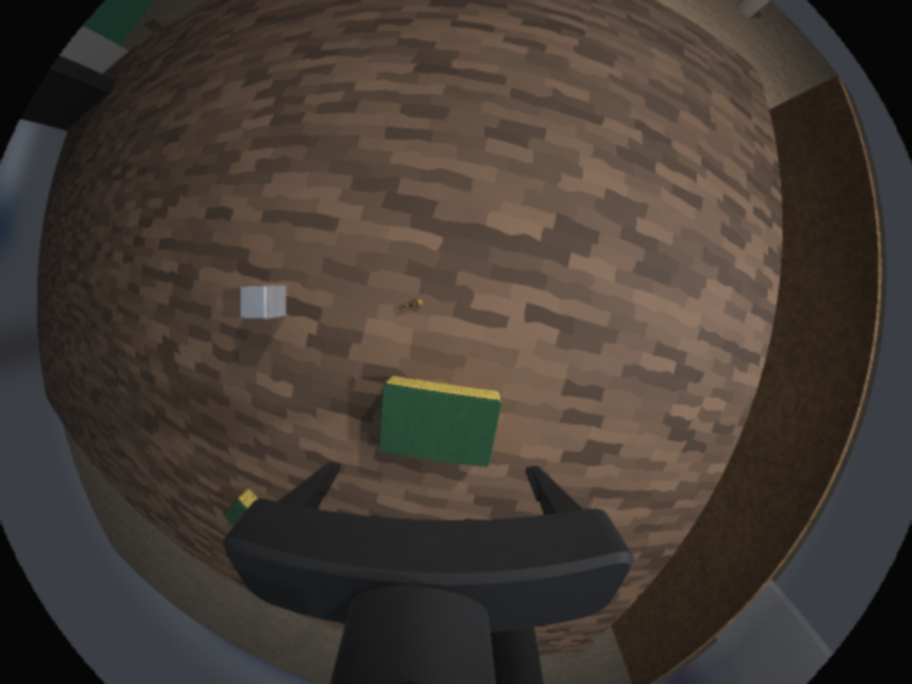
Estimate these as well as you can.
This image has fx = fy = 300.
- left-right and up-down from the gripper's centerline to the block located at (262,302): 153 millimeters to the left, 90 millimeters up
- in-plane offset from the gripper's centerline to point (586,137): 141 millimeters to the right, 249 millimeters up
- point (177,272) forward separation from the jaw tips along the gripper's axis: 137 millimeters
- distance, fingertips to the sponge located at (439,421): 87 millimeters
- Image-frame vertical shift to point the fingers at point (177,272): up
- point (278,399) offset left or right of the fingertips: 171 millimeters to the left
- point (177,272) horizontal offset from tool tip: 332 millimeters to the left
